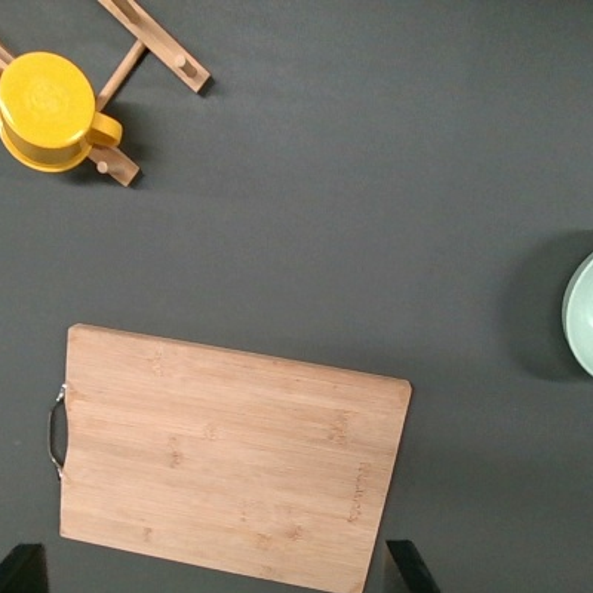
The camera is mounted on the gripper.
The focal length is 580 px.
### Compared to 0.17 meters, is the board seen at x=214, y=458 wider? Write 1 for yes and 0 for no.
1

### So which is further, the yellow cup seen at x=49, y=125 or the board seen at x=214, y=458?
The board

